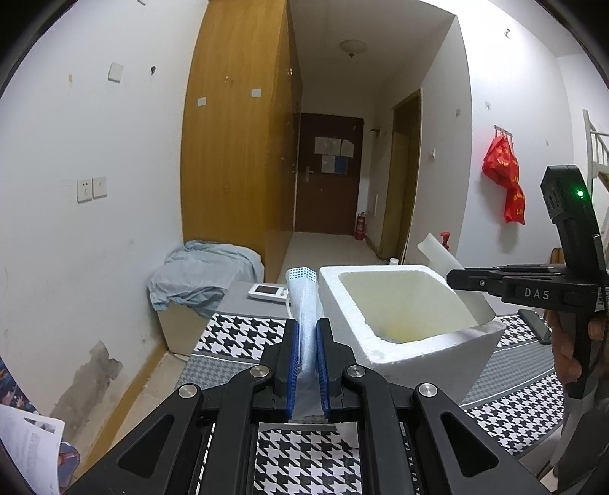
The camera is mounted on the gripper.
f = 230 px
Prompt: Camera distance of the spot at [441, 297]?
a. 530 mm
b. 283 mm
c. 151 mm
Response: b

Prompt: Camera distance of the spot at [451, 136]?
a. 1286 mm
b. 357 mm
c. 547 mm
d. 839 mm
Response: a

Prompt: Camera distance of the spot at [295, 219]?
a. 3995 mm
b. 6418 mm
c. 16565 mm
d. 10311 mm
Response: a

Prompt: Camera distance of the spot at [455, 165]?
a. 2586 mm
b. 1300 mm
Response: b

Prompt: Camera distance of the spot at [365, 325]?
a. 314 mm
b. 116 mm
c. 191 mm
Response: c

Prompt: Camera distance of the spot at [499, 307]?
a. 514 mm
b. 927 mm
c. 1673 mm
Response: a

